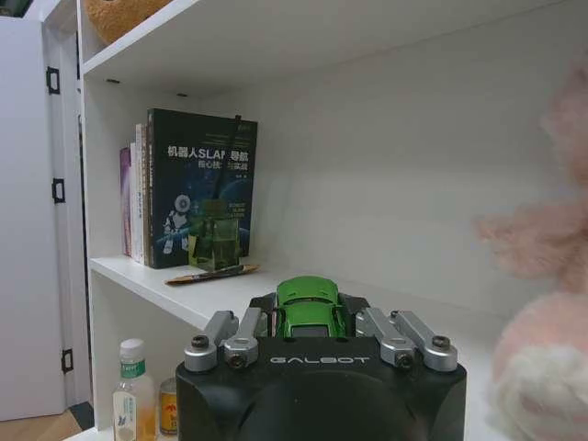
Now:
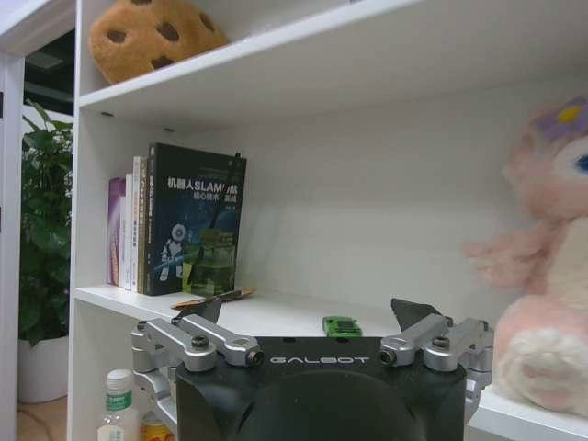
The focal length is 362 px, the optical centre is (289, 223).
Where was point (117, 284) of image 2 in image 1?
[130, 255]
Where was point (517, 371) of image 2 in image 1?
[515, 402]
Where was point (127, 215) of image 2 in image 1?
[133, 186]
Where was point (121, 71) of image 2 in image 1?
[116, 31]
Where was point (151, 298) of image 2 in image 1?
[156, 271]
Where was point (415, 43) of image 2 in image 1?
out of view
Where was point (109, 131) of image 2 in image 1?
[117, 99]
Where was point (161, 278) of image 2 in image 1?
[165, 251]
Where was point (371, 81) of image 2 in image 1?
[375, 16]
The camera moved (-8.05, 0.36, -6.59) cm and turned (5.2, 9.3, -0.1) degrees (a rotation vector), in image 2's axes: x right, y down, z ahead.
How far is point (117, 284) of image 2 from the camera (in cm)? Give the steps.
In image 1: (130, 255)
Lens distortion: small
Corrected for the turn = (130, 255) rotated by (-5.2, -9.3, 0.1) degrees = (51, 293)
Shift in x = 51 − 117 = -66 px
Pixels from centre = 51 − 289 = -238 px
Depth = (focal length × move right − pixels from centre × move ahead) / shift = (362 × (-8.05) − (-238) × (-6.59)) / (-66) = (-2914.1 − 1568.42) / (-66) = -4482.52 / (-66) = 67.9 cm
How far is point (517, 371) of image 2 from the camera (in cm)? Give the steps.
In image 1: (515, 402)
Lens distortion: small
Corrected for the turn = (515, 402) rotated by (-5.2, -9.3, 0.1) degrees = (448, 428)
Shift in x = 448 − 517 = -69 px
Pixels from centre = 448 − 289 = 159 px
Depth = (focal length × move right − pixels from centre × move ahead) / shift = (362 × (-8.05) − 159 × (-6.59)) / (-69) = (-2914.1 − (-1047.81)) / (-69) = -1866.29 / (-69) = 27.0 cm
